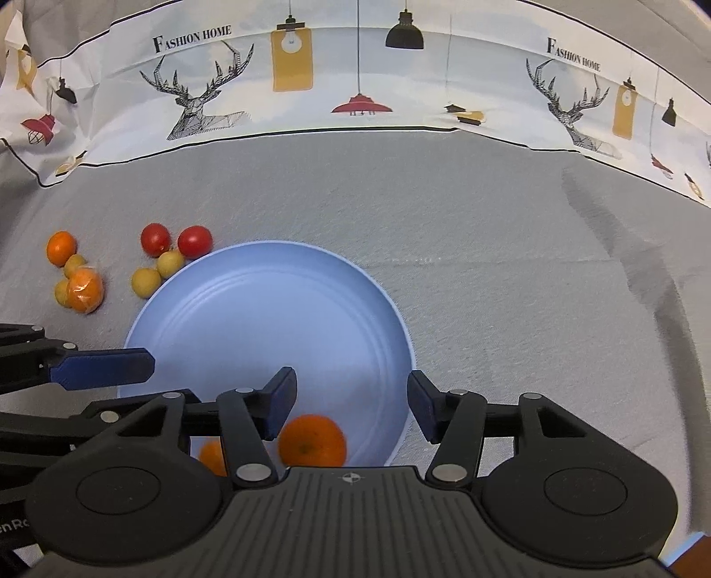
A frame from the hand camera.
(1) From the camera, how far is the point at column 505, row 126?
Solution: ~39.6 cm
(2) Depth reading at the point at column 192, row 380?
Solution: ~21.4 cm
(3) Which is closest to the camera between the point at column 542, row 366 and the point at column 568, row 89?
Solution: The point at column 542, row 366
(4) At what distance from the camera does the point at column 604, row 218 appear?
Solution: ~30.1 cm
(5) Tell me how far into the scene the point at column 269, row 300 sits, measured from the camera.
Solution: ~24.8 cm
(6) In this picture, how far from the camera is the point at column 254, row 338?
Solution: ~23.4 cm
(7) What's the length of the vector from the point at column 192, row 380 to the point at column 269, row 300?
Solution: ~8.4 cm
